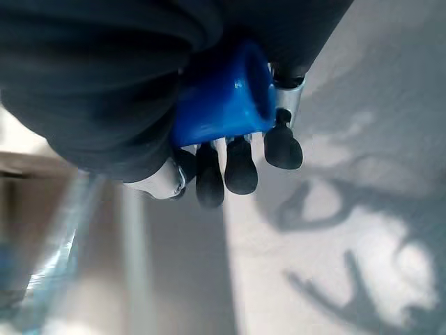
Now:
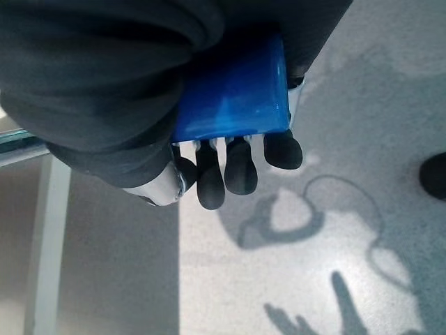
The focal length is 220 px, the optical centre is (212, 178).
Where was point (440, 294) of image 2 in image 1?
out of view
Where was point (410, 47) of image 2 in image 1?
out of view
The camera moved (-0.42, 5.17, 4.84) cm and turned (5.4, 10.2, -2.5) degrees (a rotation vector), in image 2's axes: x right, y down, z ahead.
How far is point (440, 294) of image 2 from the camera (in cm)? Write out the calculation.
Match in image 1: out of view, so can't triangulate
Depth by eye ~ 24.0 cm
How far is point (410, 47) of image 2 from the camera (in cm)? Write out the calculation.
Match in image 1: out of view, so can't triangulate
Depth by eye ~ 28.9 cm
